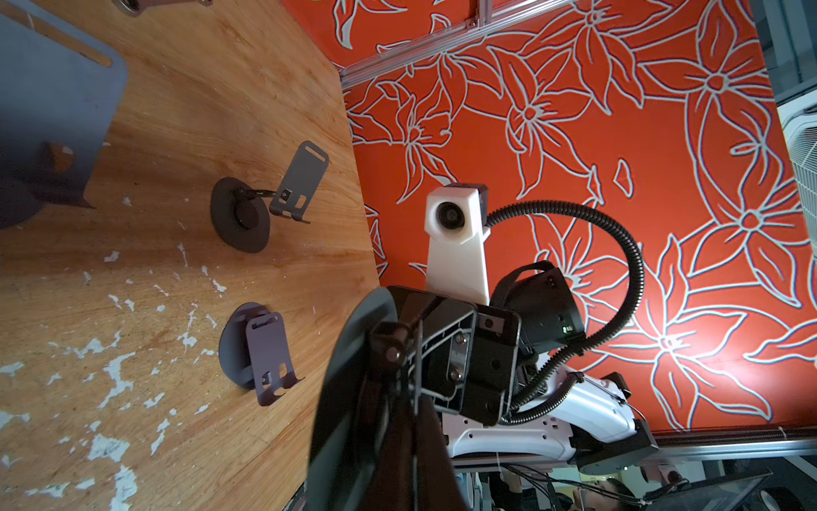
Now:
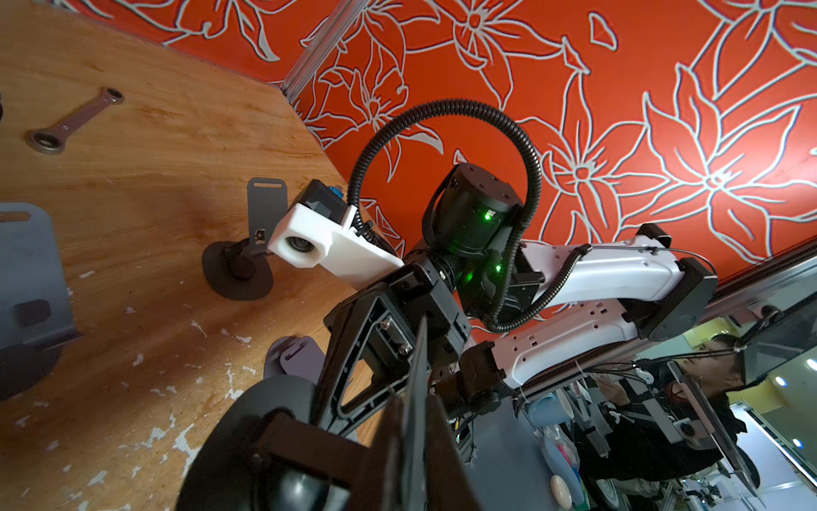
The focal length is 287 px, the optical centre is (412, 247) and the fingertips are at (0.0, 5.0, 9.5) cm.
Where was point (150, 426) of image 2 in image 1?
[91, 335]
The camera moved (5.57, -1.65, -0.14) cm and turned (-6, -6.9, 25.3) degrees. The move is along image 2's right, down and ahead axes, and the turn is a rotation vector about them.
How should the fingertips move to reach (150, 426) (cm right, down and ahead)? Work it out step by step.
Match in image 1: (91, 335)
Lens distortion: small
With the camera's turn undone = (91, 335) rotated by (6, 6.9, -25.3) degrees = (221, 399)
Disparity in x = 221 - 150 = 71 px
Pixels from centre = 221 - 412 = -191 px
Depth = (focal length * move right - pixels from centre * move ahead) / disparity = (287 * 5.57 - (-191) * (-0.14)) / 71 = (1598.59 - 26.74) / 71 = 1571.85 / 71 = 22.1 cm
Right of the camera ≈ -20.3 cm
Down from the camera ≈ 13.0 cm
Offset = (right, down, depth) - fingertips = (-20.3, 13.0, 22.1) - (0.0, 5.0, 9.5) = (-20.3, 8.0, 12.6) cm
Is that point where the fingertips would close? no
